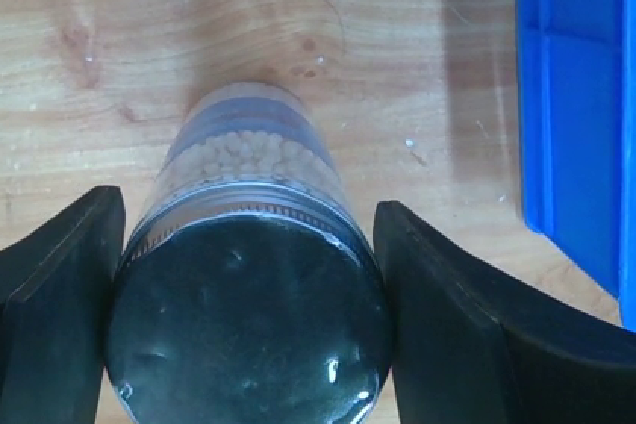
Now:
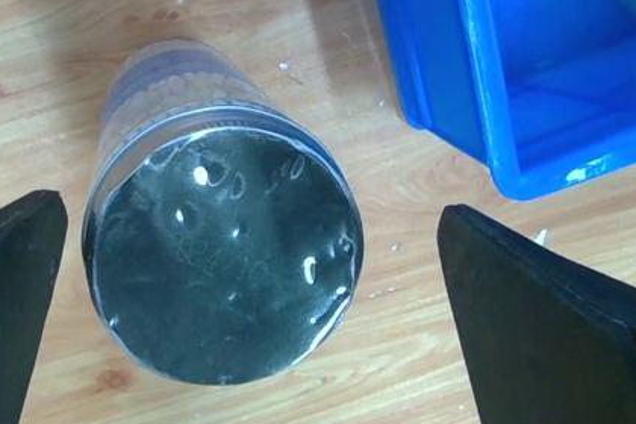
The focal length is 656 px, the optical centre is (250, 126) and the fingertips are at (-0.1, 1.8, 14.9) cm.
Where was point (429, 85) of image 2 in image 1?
[557, 190]
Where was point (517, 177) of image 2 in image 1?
out of view
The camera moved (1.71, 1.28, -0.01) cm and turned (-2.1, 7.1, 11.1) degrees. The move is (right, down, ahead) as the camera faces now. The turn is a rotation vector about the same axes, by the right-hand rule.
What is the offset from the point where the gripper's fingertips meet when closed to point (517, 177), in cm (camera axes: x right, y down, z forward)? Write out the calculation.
Match in image 1: out of view, so can't triangulate
Estimated depth ≈ 21.2 cm
Right of the camera = (x - centre x) * depth / focal length = (517 - 250) * 21.2 / 656 = 8.6 cm
Down from the camera = (y - centre y) * depth / focal length = (177 - 126) * 21.2 / 656 = 1.6 cm
From the fingertips = (right, down, depth) - fingertips = (8.6, 1.6, 21.2) - (-0.1, 1.8, 14.9) = (8.7, -0.2, 6.3) cm
If I closed now, would that point be between the fingertips? no
